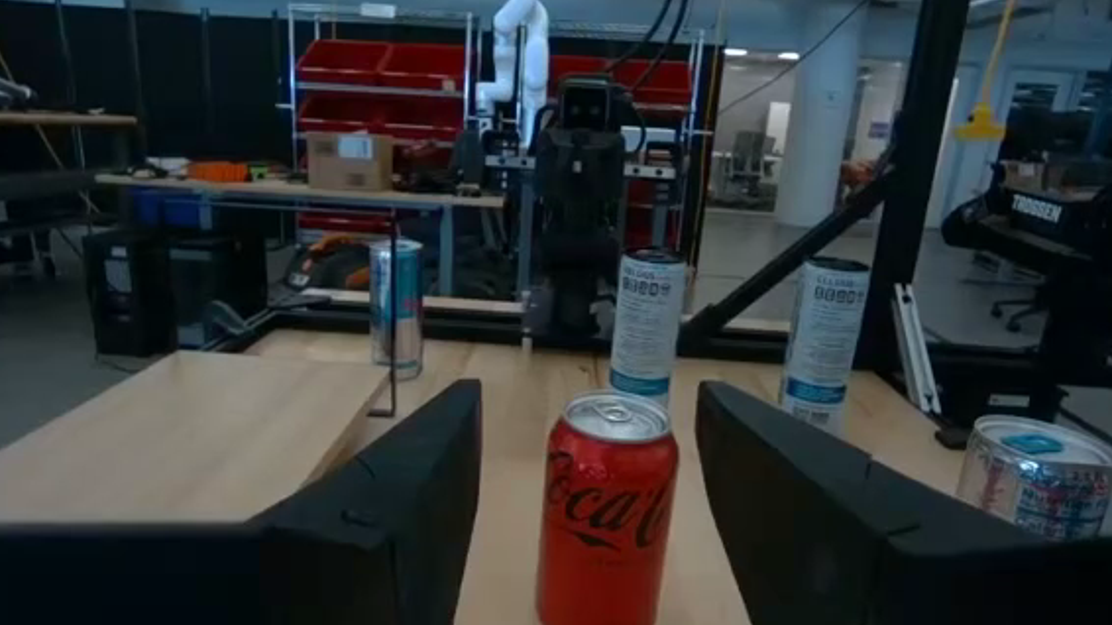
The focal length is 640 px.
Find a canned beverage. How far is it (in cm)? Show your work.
Position in the image: (610, 445)
Endpoints: (544, 516), (667, 527)
Size in the image = √((667 - 544)² + (527 - 516)²) = 123 px
True size ≈ 5.8 cm
Distance from the camera = focal length · true size / size in the image = 640 · 5.8 / 123 = 30.2 cm
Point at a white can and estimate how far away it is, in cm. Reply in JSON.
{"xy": [832, 289], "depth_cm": 53.8}
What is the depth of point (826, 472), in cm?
7.2
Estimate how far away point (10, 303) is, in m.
3.338
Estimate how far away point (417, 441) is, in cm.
7.9
